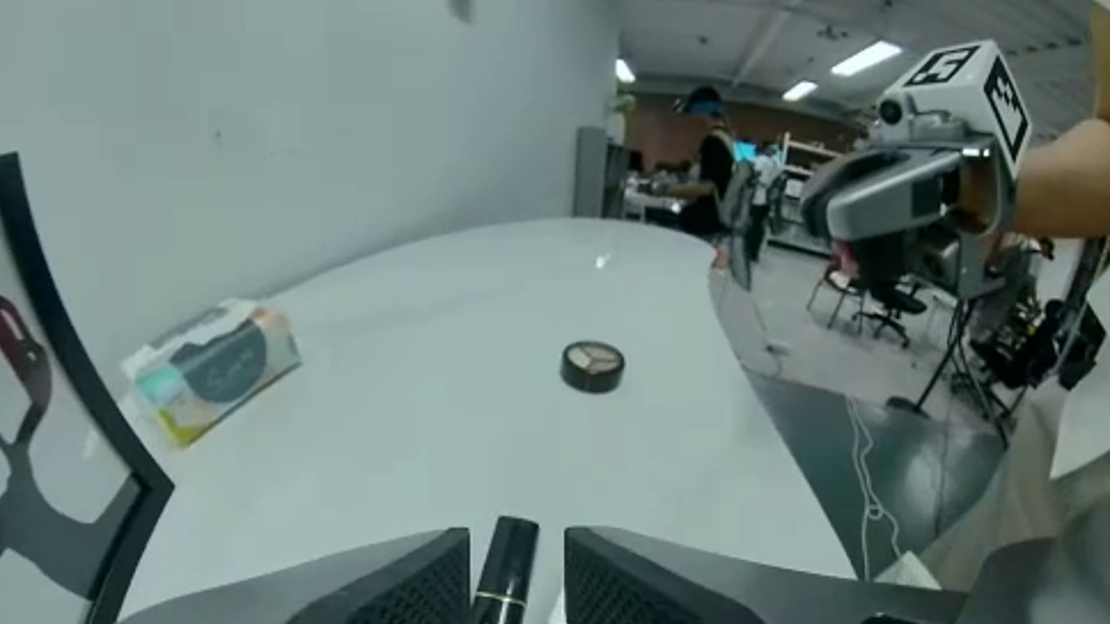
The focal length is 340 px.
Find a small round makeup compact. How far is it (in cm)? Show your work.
Position in the image: (590, 363)
Edge pixels: (563, 368), (624, 368)
Size in the image = 624 - 563 = 61 px
Physical size ~ 4.7 cm
Depth = focal length * physical size / size in the image = 340 * 4.7 / 61 = 26.2 cm
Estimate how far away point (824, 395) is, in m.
1.412
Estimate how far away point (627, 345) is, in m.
0.312
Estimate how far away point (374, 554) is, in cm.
8.8
